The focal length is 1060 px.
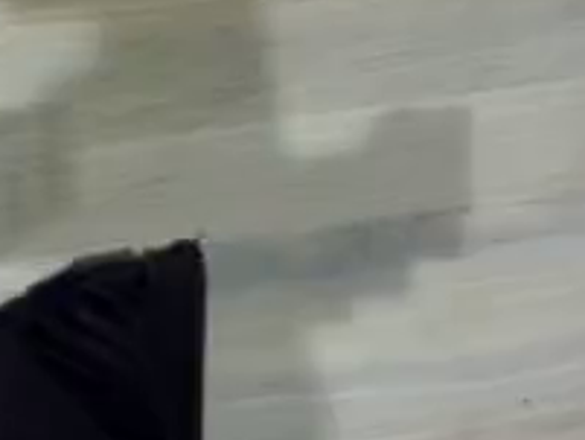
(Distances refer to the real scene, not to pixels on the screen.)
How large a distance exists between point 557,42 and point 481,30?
0.033m

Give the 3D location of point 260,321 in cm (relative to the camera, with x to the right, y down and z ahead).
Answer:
(-1.3, 4.1, 43.2)

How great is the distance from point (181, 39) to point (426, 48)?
0.098 meters

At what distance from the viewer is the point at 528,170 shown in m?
0.445

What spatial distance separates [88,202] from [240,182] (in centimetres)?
6.0

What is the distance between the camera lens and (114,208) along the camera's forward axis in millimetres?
410

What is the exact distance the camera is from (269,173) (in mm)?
421

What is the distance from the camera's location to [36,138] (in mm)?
398

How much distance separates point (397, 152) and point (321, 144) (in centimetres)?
3.2

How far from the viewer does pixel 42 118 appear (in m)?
0.397

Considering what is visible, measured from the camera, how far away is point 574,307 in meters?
0.462

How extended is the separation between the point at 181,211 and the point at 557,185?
15.7cm

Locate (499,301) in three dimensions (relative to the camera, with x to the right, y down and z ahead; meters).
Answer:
(0.086, 0.034, 0.453)

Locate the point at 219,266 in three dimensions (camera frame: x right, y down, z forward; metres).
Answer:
(-0.029, 0.018, 0.423)

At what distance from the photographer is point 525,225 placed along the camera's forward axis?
17.71 inches

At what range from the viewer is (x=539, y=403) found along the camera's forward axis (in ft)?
1.530

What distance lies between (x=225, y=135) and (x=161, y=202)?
0.119 feet

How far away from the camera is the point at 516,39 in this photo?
17.08 inches
